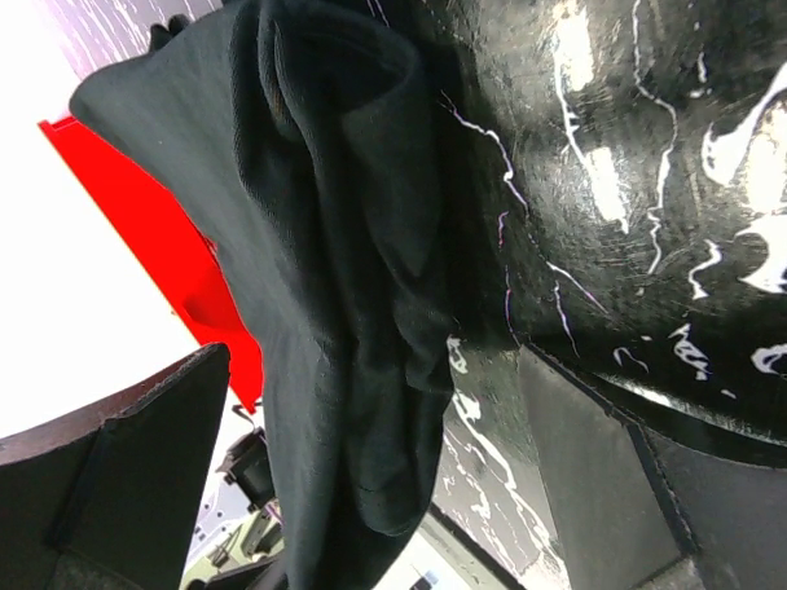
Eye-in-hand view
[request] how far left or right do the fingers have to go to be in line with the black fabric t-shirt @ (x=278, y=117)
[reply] Left by 0.021 m.
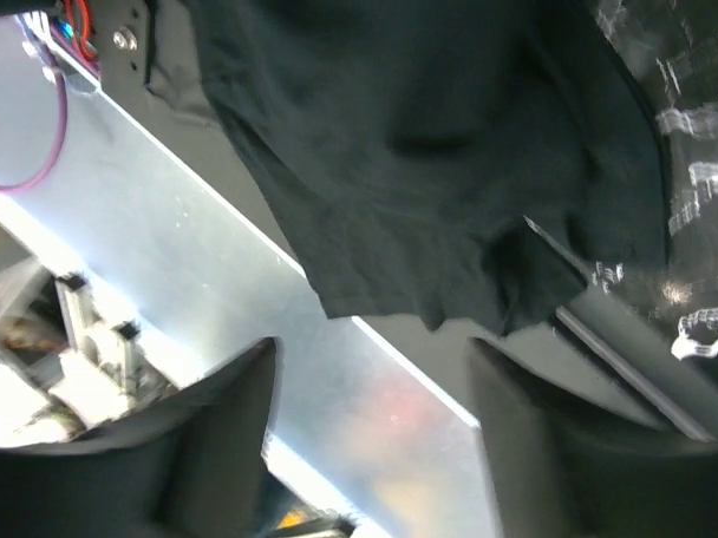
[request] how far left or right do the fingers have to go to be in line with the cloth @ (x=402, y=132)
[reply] Right by 0.011 m.
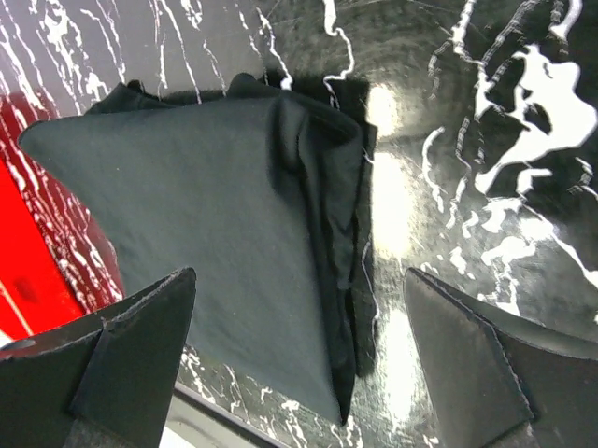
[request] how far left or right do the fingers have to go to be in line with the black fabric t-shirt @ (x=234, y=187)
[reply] Left by 0.035 m.
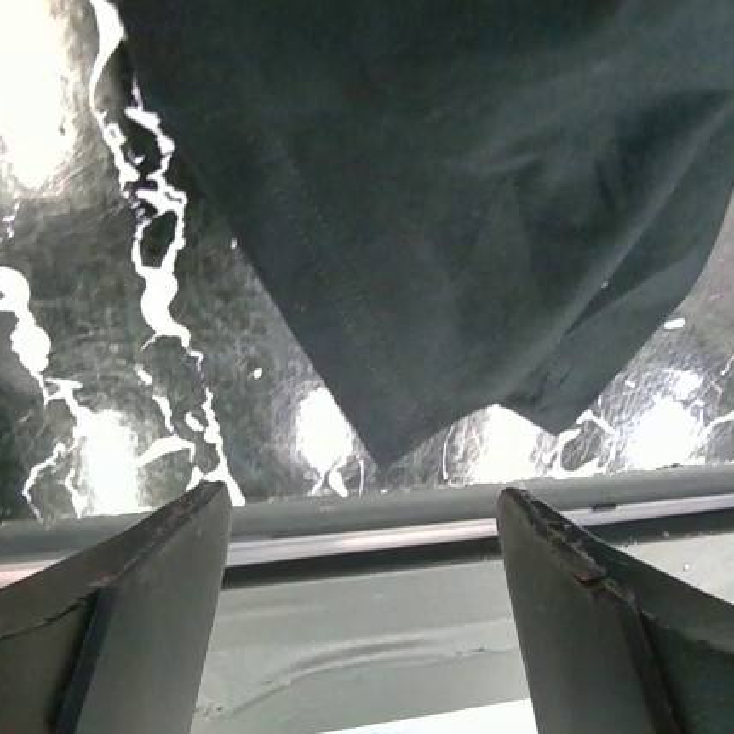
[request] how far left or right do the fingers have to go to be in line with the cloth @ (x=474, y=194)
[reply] Right by 0.027 m.
